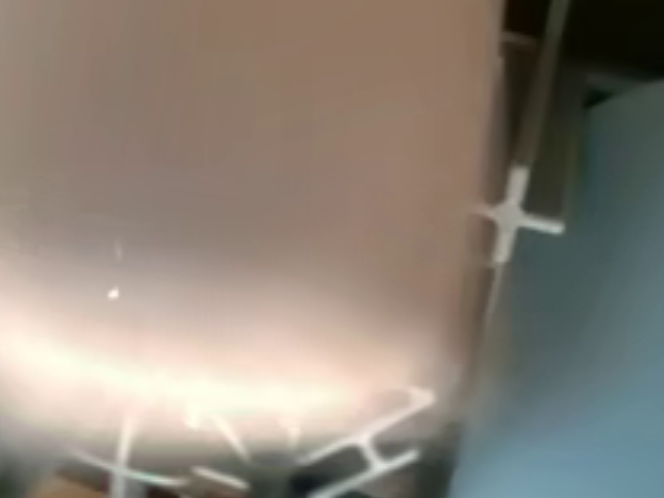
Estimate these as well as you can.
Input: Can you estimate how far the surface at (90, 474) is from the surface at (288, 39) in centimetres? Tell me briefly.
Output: Around 18.5 centimeters, point to point.
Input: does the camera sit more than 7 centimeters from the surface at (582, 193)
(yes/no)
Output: yes
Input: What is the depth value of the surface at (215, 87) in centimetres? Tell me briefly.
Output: 10.9 centimeters, roughly.
